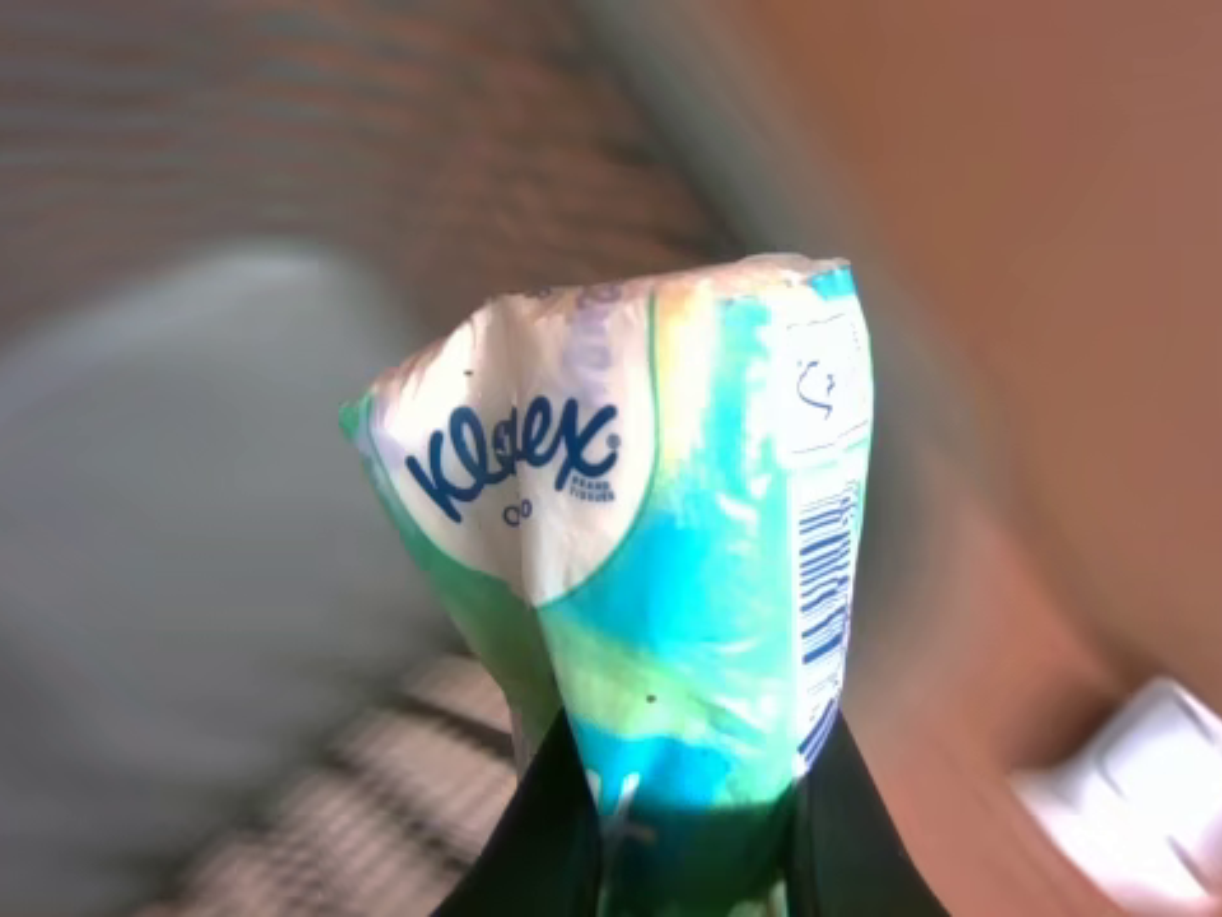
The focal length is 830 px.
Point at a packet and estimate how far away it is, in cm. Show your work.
Position in the image: (612, 444)
Edge pixels: (561, 288), (817, 749)
Apparent size = sqrt((817 - 561)**2 + (749 - 288)**2) = 527 px
Physical size ~ 4.7 cm
Distance = focal length * physical size / apparent size = 830 * 4.7 / 527 = 7.4 cm
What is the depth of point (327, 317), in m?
0.416
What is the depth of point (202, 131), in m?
0.372
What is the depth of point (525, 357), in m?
0.073
